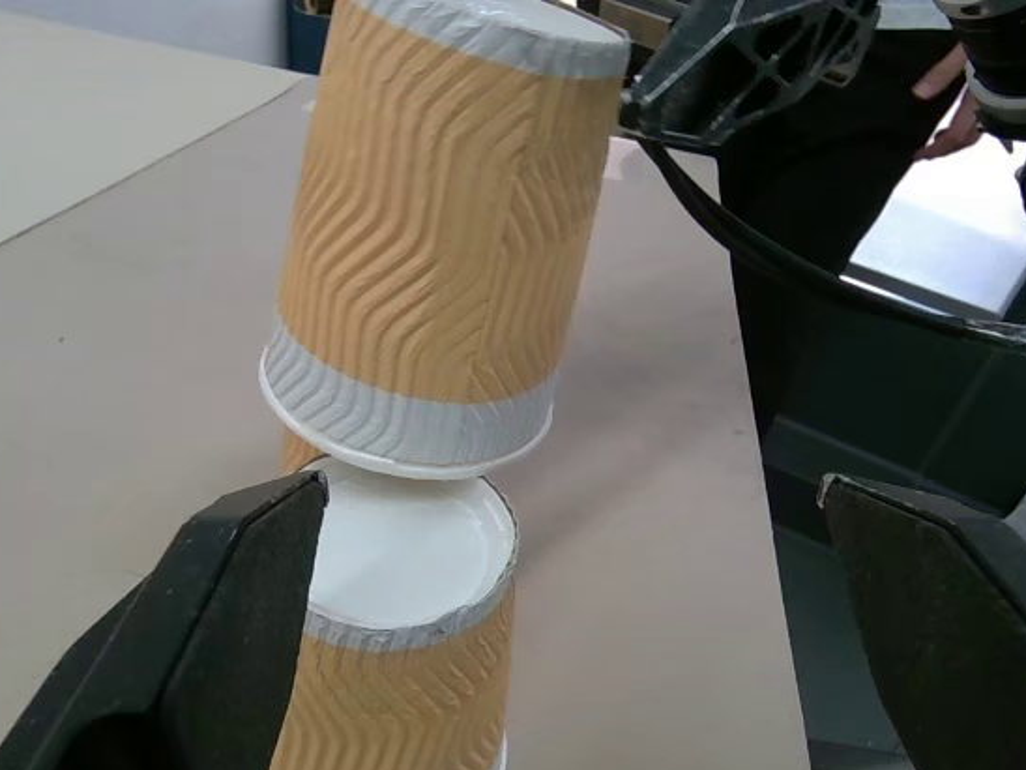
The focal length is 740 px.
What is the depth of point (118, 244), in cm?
40.2
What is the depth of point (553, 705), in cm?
21.7
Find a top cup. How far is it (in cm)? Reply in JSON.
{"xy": [463, 122], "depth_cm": 11.6}
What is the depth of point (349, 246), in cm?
12.8
